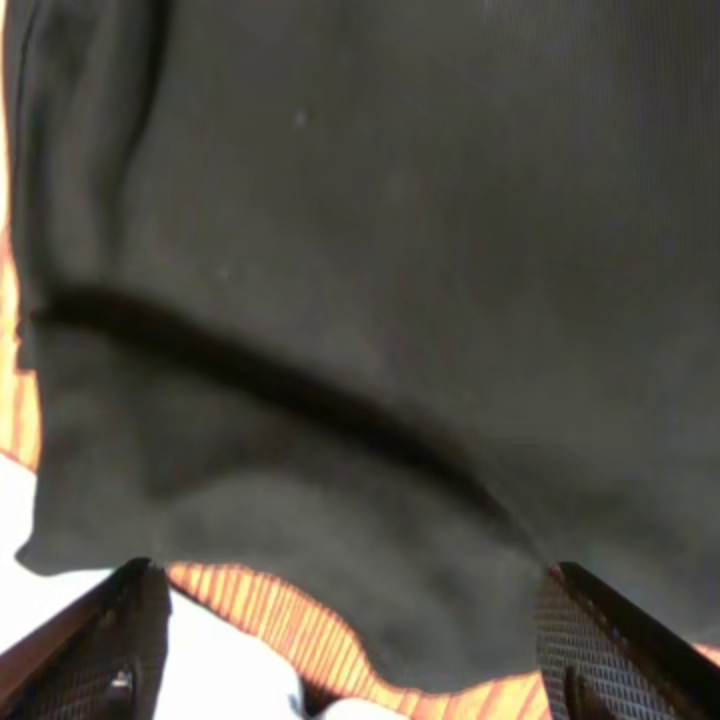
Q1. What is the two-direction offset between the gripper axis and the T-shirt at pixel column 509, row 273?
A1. 37 mm to the right and 26 mm up.

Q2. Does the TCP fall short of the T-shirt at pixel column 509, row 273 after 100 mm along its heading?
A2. No.

